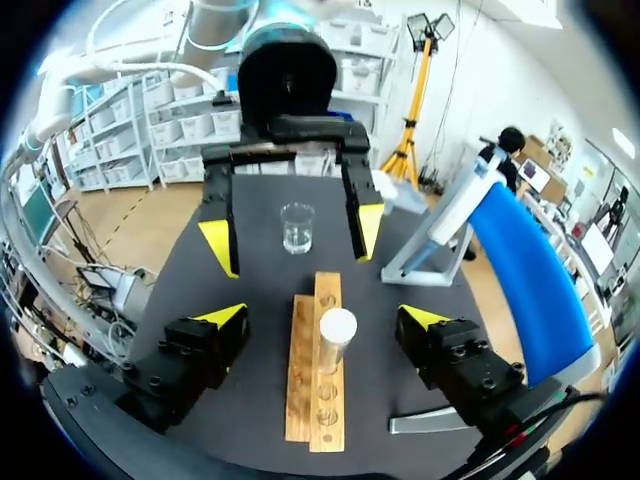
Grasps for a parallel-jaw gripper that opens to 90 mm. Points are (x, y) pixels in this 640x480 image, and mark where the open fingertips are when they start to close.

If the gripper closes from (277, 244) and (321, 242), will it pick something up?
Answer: No

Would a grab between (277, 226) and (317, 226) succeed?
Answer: Yes

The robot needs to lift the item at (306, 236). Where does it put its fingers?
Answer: [[276, 226], [318, 226]]

